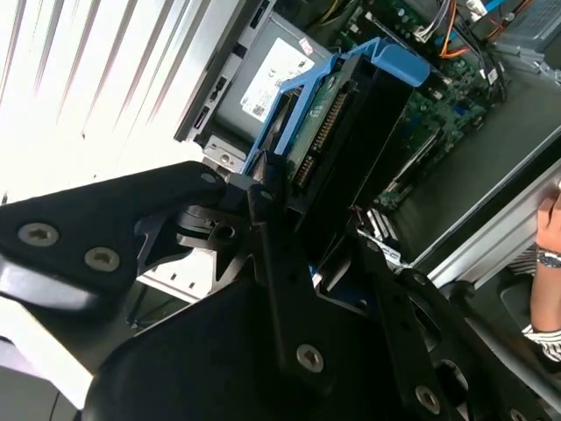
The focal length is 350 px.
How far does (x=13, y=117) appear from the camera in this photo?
52.5cm

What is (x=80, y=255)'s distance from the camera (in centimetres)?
6.6

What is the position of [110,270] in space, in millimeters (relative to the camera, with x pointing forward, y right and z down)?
(67, -33, 12)

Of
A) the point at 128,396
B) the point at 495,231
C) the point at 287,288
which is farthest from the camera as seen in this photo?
the point at 495,231

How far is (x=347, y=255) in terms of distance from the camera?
121 mm

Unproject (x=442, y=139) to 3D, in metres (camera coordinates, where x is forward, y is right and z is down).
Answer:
(0.521, 0.246, -0.105)

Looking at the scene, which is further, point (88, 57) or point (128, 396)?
point (88, 57)

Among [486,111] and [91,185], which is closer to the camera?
[91,185]

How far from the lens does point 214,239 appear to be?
4.31 inches

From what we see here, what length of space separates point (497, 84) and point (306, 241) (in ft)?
1.433

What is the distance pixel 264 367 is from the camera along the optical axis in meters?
0.065

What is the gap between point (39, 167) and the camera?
1.858ft

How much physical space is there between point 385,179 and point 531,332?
0.623 meters

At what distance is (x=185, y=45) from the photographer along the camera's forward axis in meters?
0.474

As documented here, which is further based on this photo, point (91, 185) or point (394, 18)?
point (394, 18)

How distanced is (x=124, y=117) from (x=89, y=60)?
0.286 feet

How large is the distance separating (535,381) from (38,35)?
93.7 centimetres

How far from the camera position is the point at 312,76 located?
0.543 ft

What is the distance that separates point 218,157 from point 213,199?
276mm

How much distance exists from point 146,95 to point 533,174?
20.07 inches

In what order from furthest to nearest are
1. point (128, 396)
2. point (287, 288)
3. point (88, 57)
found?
point (88, 57)
point (287, 288)
point (128, 396)

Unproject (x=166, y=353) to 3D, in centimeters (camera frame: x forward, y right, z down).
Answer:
(6.0, -1.9, 2.5)

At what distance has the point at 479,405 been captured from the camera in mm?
83
